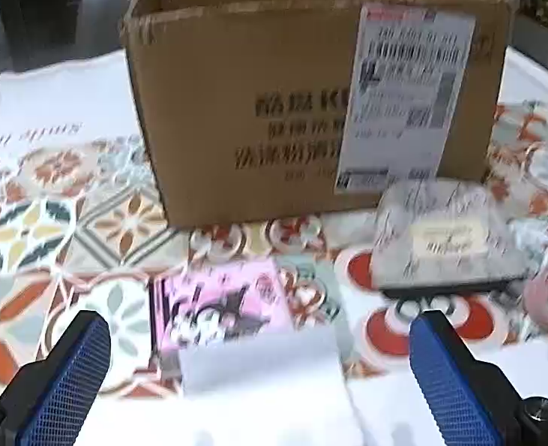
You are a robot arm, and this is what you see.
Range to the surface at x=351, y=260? approximately 0.288m
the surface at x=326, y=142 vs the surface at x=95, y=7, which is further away the surface at x=95, y=7
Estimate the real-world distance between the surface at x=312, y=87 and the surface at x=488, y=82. approximately 0.118m
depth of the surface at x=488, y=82 approximately 0.266m
